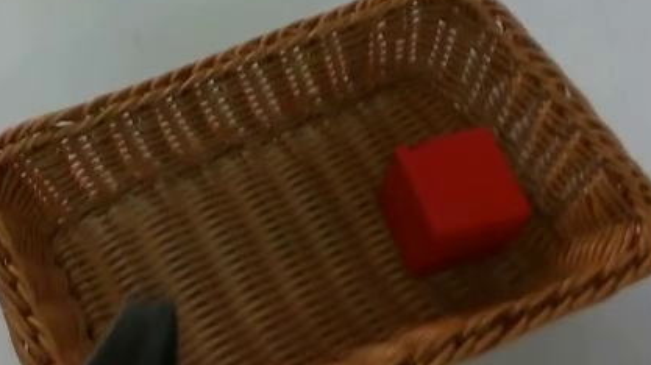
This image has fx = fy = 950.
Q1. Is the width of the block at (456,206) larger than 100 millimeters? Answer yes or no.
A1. No

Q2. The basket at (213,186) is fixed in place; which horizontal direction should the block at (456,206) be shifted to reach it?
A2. Left

